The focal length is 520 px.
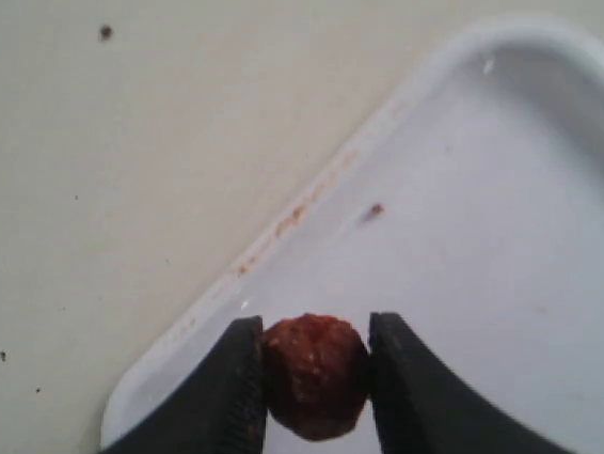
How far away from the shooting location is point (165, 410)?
0.083 metres

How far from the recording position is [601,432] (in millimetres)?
153

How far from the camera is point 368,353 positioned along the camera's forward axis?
113 mm

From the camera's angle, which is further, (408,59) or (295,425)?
(408,59)

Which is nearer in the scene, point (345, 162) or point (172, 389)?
point (345, 162)

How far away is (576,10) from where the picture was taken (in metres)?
0.149

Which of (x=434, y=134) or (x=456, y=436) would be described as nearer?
(x=456, y=436)

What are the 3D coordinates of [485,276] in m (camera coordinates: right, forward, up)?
(0.055, 0.159, -0.015)

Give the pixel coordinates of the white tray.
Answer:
[523, 260]

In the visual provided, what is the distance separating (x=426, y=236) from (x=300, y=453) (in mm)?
84

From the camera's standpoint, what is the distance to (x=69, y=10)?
0.653 feet

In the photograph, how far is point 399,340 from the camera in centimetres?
9.9

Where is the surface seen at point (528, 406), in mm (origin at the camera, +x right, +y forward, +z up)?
(67, 157, -53)

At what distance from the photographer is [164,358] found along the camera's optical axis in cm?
18.9

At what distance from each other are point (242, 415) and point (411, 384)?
32 millimetres

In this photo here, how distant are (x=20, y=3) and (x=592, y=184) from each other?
0.698 feet

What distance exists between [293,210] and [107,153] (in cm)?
7.7

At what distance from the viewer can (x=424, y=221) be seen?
0.535ft
